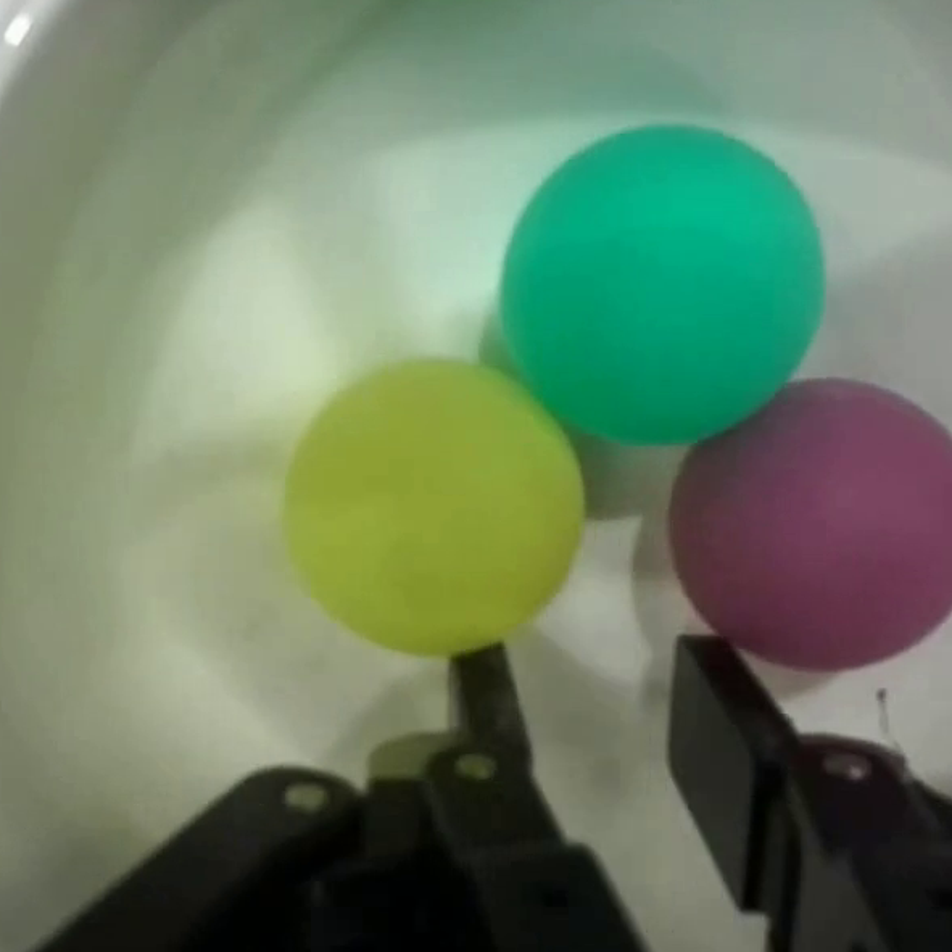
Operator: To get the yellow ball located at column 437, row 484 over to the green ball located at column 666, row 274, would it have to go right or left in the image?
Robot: right
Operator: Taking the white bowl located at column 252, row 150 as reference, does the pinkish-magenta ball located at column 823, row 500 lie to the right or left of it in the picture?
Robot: right
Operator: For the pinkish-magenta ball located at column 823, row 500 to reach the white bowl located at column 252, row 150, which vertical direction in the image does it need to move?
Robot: up
